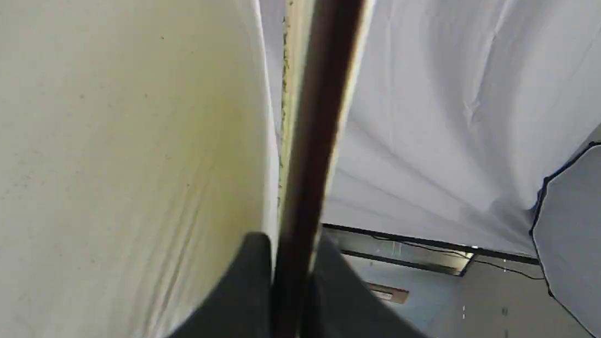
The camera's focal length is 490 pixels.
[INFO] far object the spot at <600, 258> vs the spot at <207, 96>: spot at <600, 258>
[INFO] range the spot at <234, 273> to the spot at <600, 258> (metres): 2.17
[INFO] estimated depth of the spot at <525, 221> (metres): 2.19
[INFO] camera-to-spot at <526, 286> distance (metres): 4.38
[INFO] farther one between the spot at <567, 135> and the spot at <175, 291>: spot at <567, 135>
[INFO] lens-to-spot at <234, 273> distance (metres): 0.09
